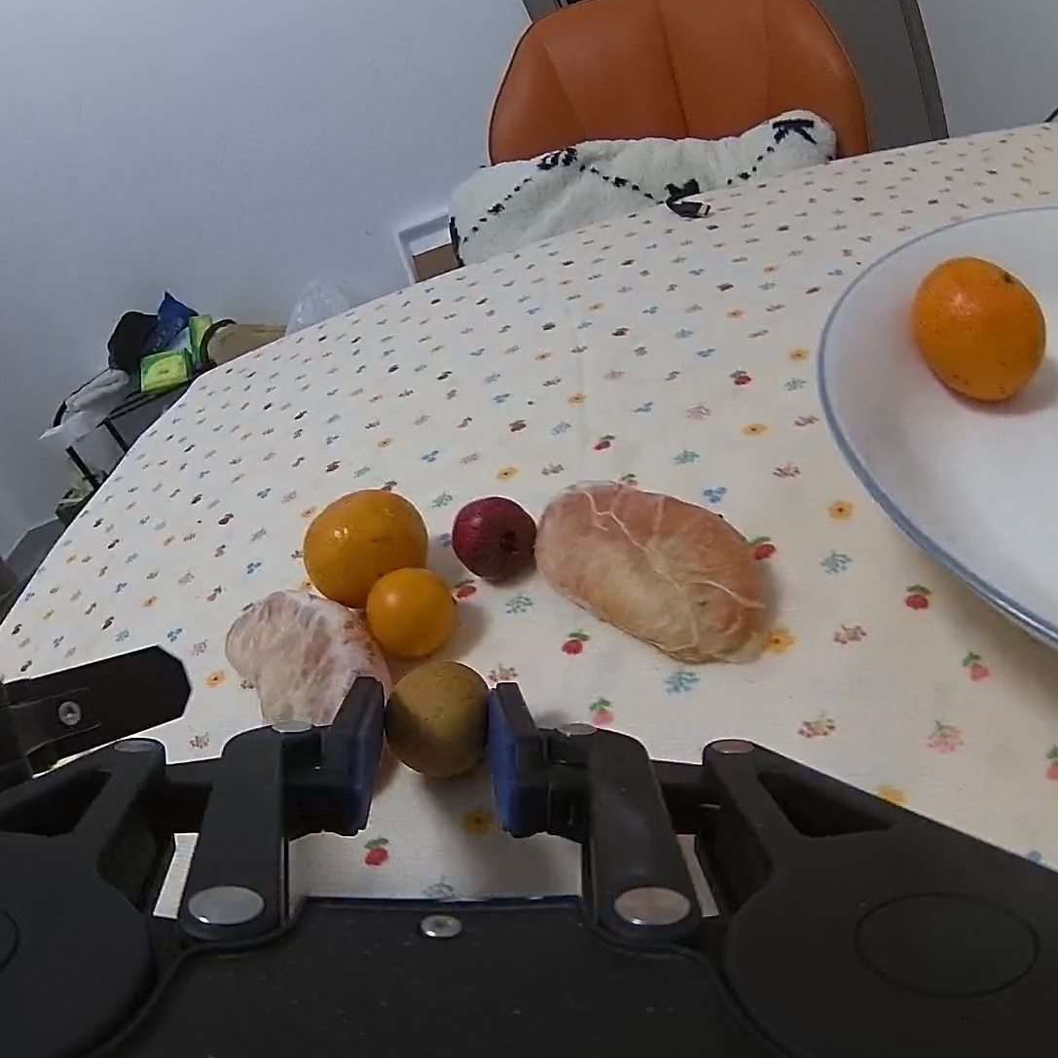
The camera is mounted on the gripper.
The red fruit at (493, 531) appears at a camera distance of 20.7 cm.
The small orange at (980, 329) appears at a camera distance of 15.3 cm.
distance from the small orange at (980, 329) to the red fruit at (493, 531) is roughly 15.3 cm
